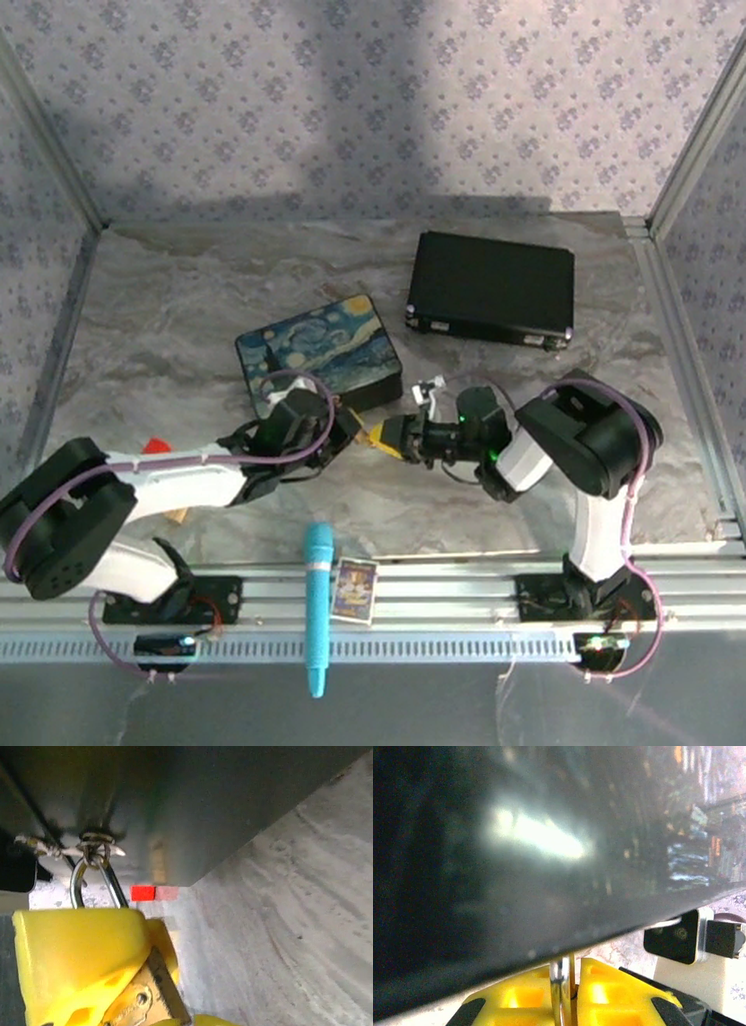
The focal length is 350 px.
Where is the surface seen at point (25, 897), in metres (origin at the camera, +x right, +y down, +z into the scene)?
(-0.078, 0.005, 0.168)

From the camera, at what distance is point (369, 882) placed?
0.101 m

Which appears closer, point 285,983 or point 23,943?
point 23,943

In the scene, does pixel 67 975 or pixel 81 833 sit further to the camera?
pixel 81 833

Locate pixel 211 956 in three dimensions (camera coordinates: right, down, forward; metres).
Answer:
(0.017, 0.049, 0.241)

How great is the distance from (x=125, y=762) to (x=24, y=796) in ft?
0.102

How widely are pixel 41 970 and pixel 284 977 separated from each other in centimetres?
9.9

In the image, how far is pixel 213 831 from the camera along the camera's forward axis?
0.140 m

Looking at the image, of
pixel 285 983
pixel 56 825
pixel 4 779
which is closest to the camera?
pixel 4 779

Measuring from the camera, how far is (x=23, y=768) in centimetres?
8.1

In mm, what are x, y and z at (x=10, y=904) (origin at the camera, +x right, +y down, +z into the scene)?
(-83, 9, 163)

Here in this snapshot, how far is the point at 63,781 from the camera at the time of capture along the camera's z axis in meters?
0.089

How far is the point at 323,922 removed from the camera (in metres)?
0.122

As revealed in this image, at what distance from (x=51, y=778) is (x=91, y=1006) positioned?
0.065m

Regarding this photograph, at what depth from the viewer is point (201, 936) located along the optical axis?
0.262 m

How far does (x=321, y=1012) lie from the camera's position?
0.123 meters

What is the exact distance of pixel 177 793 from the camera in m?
0.103

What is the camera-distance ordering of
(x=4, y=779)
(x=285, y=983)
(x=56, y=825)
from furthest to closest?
(x=285, y=983) > (x=56, y=825) > (x=4, y=779)

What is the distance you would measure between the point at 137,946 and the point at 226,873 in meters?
0.122

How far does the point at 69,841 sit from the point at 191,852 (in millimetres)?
57

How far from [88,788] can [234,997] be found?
151mm

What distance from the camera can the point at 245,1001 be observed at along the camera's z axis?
187 millimetres

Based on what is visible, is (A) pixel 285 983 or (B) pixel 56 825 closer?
(B) pixel 56 825
